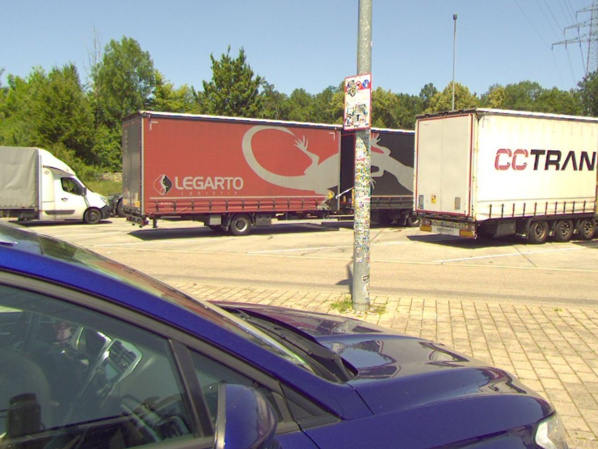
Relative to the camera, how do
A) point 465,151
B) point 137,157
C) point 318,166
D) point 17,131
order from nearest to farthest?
point 465,151 → point 137,157 → point 318,166 → point 17,131

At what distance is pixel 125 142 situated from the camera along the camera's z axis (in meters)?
18.4

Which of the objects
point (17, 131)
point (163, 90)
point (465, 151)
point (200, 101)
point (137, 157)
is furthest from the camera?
point (200, 101)

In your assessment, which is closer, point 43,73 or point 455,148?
point 455,148

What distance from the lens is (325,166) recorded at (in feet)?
68.4

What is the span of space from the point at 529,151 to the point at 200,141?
34.9 feet

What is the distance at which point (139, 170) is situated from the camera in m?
17.2

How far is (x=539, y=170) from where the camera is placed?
1742 centimetres

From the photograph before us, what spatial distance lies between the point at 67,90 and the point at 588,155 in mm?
32234

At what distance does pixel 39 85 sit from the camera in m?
36.3

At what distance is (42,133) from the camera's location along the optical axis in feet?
121

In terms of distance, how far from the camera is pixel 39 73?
4412 cm

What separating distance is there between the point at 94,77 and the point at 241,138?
26864mm

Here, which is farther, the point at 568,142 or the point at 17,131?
the point at 17,131

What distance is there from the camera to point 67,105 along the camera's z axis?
36543 mm

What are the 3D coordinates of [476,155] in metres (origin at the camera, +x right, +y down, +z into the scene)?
(5.22, -1.94, 15.92)

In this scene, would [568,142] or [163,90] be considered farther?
[163,90]

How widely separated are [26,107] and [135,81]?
8460mm

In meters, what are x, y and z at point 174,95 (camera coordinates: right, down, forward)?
(-10.10, -10.02, 43.17)

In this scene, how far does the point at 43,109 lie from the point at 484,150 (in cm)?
3083

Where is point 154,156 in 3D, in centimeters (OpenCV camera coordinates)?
(-470, -212, 1739)

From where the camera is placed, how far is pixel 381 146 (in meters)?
22.3

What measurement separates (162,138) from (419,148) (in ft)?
27.4
